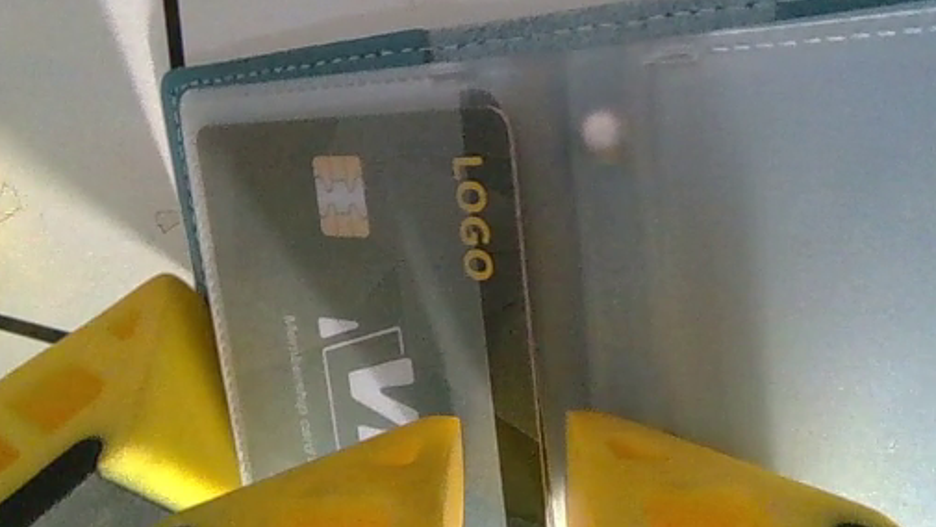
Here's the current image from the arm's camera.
So in this frame, is the gripper off to the left or the right of the holder at x=866, y=192?

left

Which horizontal direction in the frame leads the grey card at x=366, y=266 to the holder at x=866, y=192?

right

Hey, if I want the gripper to line up with the holder at x=866, y=192, should it head down or up in the picture?

up

